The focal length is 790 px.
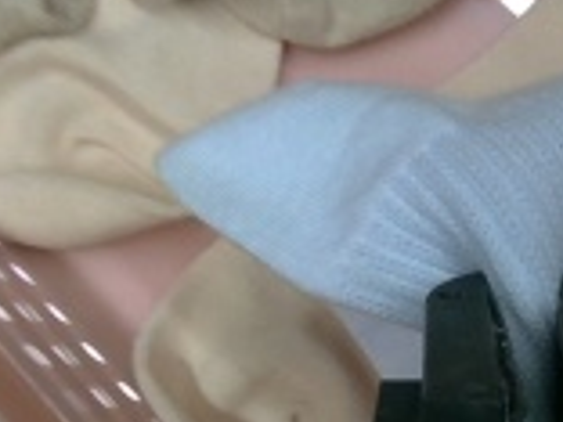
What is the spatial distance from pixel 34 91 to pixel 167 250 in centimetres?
4.3

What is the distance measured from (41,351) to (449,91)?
104 millimetres

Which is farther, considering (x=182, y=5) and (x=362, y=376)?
(x=182, y=5)

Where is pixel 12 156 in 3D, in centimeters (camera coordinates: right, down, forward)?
(-5.5, -1.1, 18.4)

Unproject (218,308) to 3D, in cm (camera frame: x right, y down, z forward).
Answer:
(-1.2, 2.0, 16.7)

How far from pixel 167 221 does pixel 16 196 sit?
3.0 cm

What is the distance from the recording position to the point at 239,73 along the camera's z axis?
0.588 ft

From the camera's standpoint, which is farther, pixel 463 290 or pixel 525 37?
pixel 525 37

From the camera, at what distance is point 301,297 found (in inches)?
6.44

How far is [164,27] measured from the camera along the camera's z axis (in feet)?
0.600

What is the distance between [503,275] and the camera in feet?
0.346

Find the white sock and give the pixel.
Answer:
(557,203)

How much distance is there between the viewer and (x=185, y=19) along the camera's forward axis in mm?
182

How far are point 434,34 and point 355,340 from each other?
0.234 feet

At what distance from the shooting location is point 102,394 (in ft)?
0.582

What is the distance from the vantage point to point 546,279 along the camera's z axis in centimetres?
10.5

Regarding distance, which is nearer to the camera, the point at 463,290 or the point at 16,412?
the point at 463,290

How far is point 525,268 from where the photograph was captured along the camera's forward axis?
0.344ft
